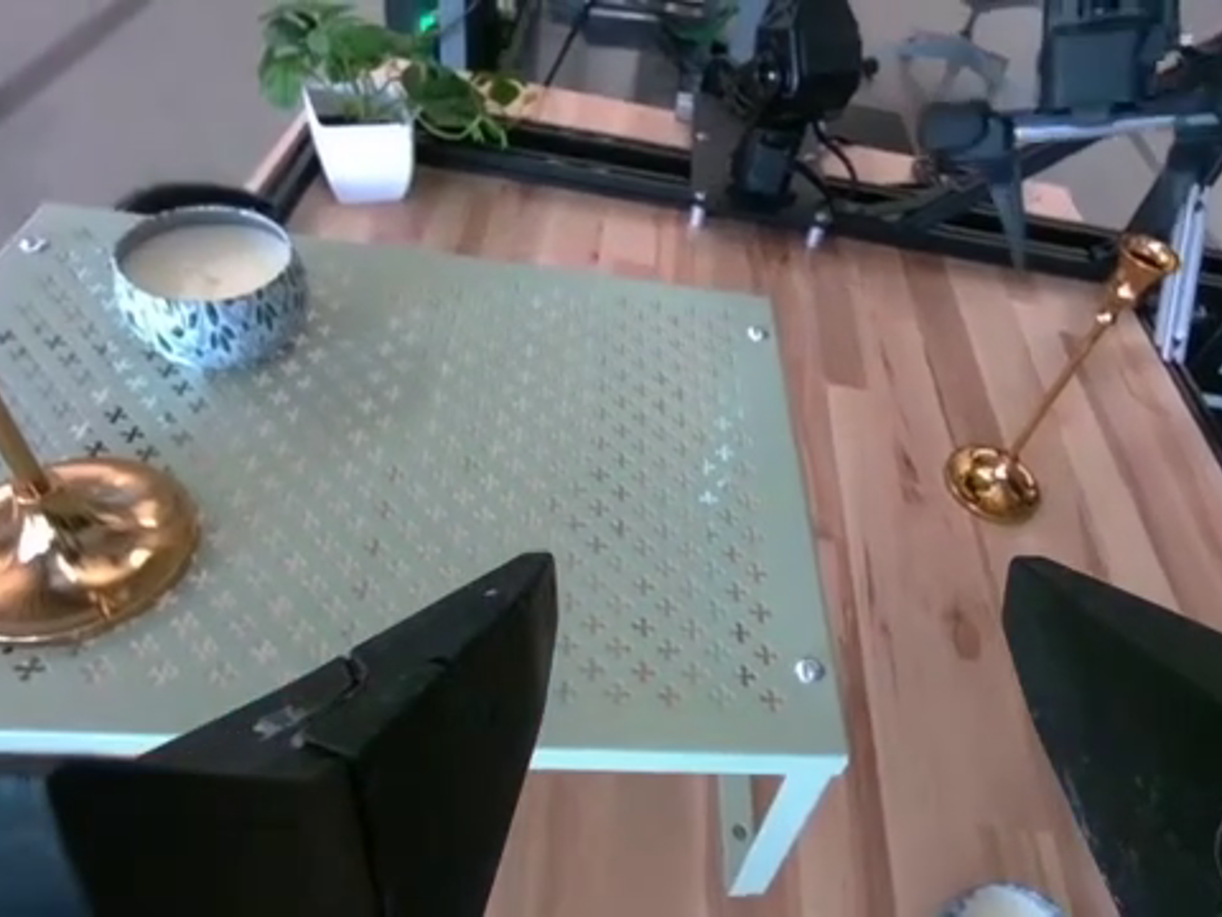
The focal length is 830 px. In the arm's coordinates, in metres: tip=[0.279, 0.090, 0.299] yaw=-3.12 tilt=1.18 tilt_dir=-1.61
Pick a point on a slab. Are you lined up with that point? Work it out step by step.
Slab: pixel (477, 434)
Going straight down, the gripper lands: below the picture
Error right in the picture ≈ -0.082 m
Error up in the picture ≈ 0.170 m
Picture right, in the arm's axes = (cos(yaw), sin(yaw)) = (cos(-3.12), sin(-3.12)) = (-1.000, -0.022)
Picture up, in the arm's axes = (-sin(yaw), cos(yaw)) = (0.022, -1.000)
Move = error right · picture right + error up · picture up = -0.082 · (-1.000, -0.022) + 0.170 · (0.022, -1.000) = (0.086, -0.168) m
New position = tip + move = (0.279, 0.090) + (0.086, -0.168) = (0.365, -0.078) m
Length of the move = √(0.086² + (-0.168)²) = 0.189 m
Lined up (within 0.02 m)? 0.189 ≥ 0.02, so no
